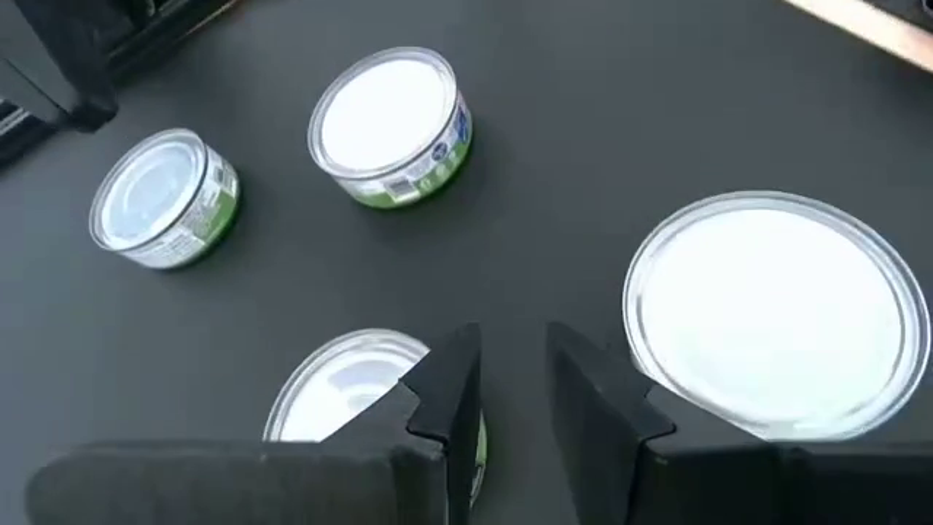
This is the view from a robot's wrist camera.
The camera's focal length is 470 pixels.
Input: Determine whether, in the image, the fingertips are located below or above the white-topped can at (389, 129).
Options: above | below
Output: below
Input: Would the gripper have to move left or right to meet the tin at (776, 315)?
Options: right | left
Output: right
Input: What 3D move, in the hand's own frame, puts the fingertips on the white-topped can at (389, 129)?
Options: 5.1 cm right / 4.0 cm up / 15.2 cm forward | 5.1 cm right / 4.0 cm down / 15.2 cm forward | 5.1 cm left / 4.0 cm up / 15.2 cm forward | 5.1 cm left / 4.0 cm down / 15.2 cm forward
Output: 5.1 cm left / 4.0 cm up / 15.2 cm forward
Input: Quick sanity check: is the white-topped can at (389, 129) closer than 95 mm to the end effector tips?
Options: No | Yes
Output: No
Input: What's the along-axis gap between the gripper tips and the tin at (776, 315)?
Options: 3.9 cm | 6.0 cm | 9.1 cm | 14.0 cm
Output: 3.9 cm
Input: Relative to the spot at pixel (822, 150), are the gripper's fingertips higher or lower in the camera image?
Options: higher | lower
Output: lower
